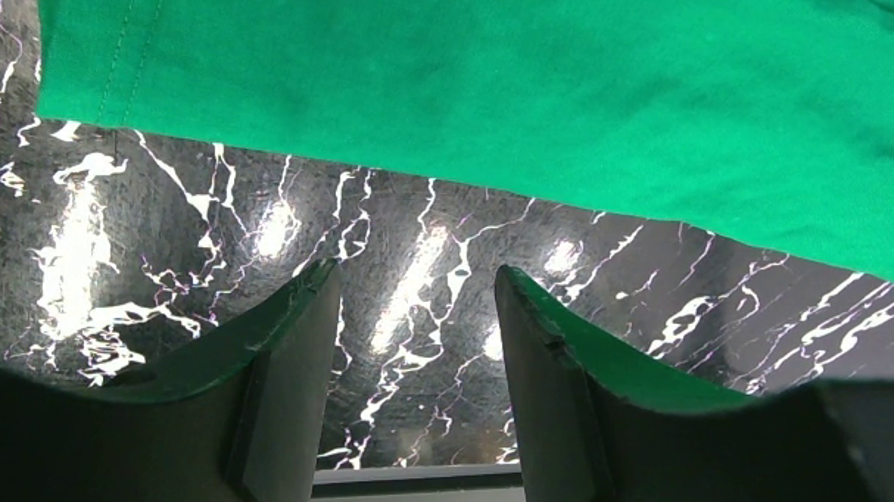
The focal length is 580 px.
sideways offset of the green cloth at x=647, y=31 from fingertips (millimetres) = right: 69
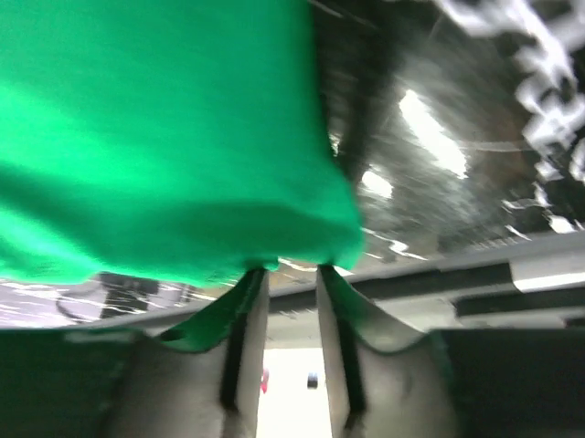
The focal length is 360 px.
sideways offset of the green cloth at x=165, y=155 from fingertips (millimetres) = left: 30
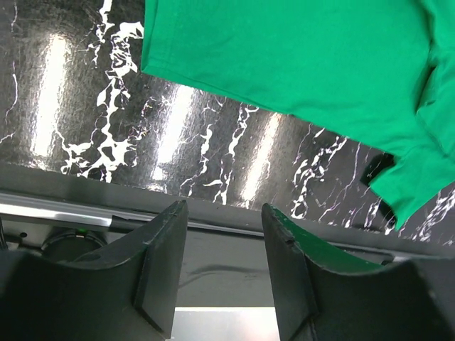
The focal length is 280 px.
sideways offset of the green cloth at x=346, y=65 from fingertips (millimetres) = right: 144
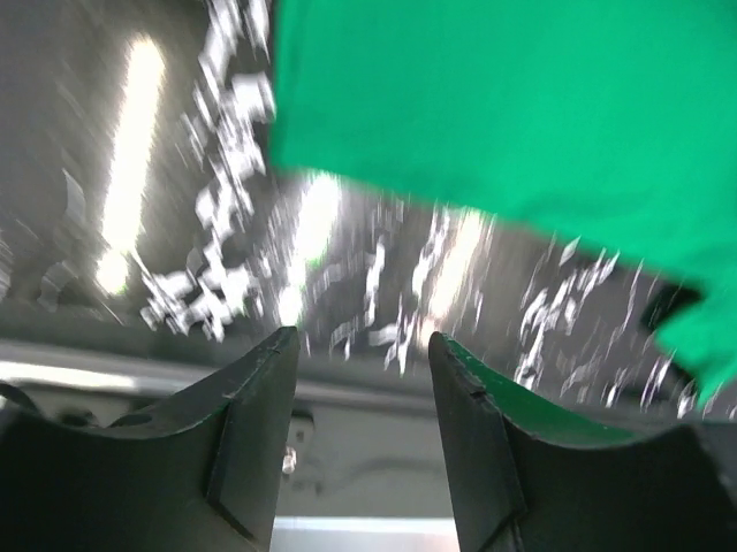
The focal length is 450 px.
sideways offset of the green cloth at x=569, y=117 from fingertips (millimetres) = right: 131
